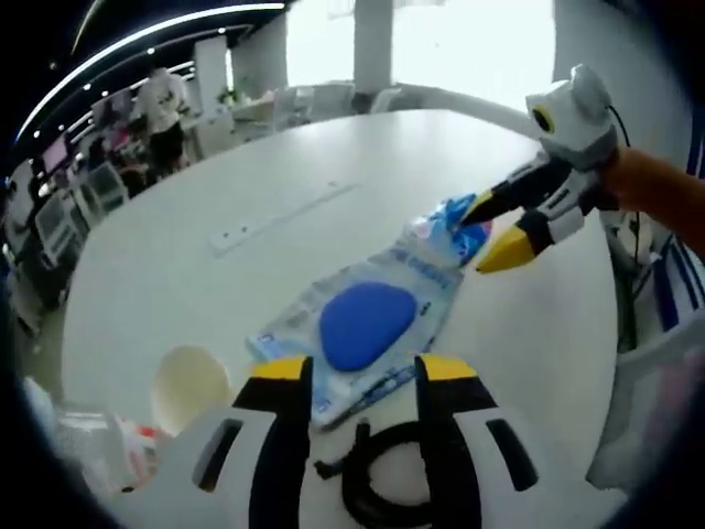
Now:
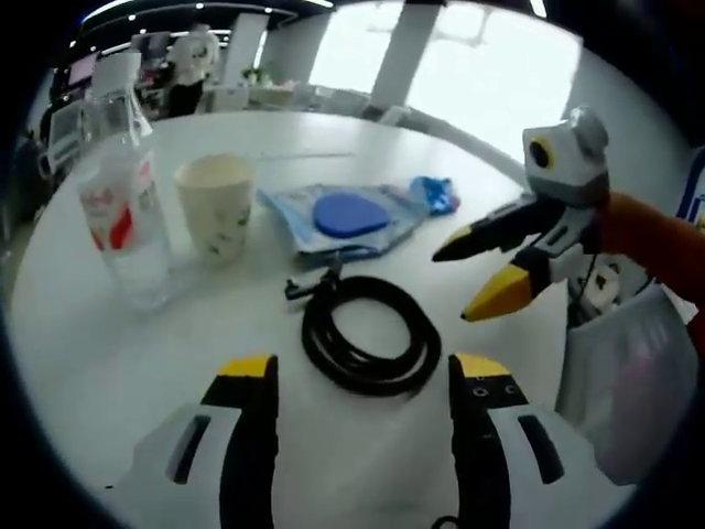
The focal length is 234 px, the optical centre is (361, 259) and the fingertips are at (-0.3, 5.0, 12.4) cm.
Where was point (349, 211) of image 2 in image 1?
[365, 317]
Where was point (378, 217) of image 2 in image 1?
[402, 312]
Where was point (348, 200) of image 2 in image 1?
[360, 295]
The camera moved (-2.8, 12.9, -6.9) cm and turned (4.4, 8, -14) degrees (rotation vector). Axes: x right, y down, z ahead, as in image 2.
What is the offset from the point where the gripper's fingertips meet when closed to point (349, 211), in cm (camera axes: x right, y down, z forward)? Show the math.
In image 1: (365, 317)
Lens distortion: small
Corrected for the turn = (365, 317) rotated by (-4.4, -8, 14) degrees = (315, 332)
Disparity in y = 332 - 211 = 121 px
Pixels from centre = 332 - 259 = 73 px
Depth = (focal length × move down - pixels from centre × move ahead) / disparity = (234 × 12.9 - 73 × (-6.9)) / 121 = (3018.6 - (-503.7)) / 121 = 3522.3 / 121 = 29.1 cm
Right of the camera = (x - centre x) × depth / focal length = (349 - 361) × 29.1 / 234 = -1.5 cm
Down from the camera = (y - centre y) × depth / focal length = (211 - 259) × 29.1 / 234 = -6.0 cm
Offset = (right, down, depth) - fingertips = (-1.5, -6.0, 29.1) - (-0.3, 5.0, 12.4) = (-1.2, -11.0, 16.7) cm
Between the fingers? no
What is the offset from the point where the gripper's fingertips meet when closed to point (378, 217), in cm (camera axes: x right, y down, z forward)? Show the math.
In image 1: (402, 312)
Lens distortion: small
Corrected for the turn = (402, 312) rotated by (-4.4, -8, 14) degrees = (353, 335)
Disparity in y = 335 - 217 = 118 px
Pixels from centre = 335 - 259 = 76 px
Depth = (focal length × move down - pixels from centre × move ahead) / disparity = (234 × 12.9 - 76 × (-6.9)) / 118 = (3018.6 - (-524.4)) / 118 = 3543 / 118 = 30.0 cm
Right of the camera = (x - centre x) × depth / focal length = (378 - 361) × 30.0 / 234 = 2.2 cm
Down from the camera = (y - centre y) × depth / focal length = (217 - 259) × 30.0 / 234 = -5.4 cm
Offset = (right, down, depth) - fingertips = (2.2, -5.4, 30.0) - (-0.3, 5.0, 12.4) = (2.5, -10.4, 17.6) cm
Between the fingers? no
